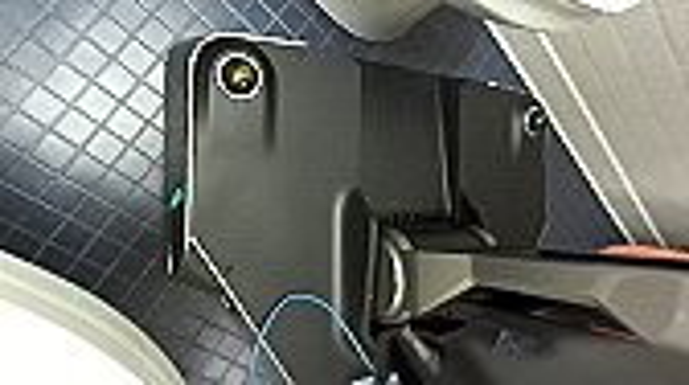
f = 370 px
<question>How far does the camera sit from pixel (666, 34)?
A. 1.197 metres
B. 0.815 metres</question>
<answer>B</answer>
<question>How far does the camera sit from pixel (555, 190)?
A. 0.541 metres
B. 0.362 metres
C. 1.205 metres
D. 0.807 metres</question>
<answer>C</answer>
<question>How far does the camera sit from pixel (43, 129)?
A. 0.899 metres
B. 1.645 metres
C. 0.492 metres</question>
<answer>C</answer>
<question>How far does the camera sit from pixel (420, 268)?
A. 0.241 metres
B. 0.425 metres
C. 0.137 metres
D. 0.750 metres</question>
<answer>B</answer>
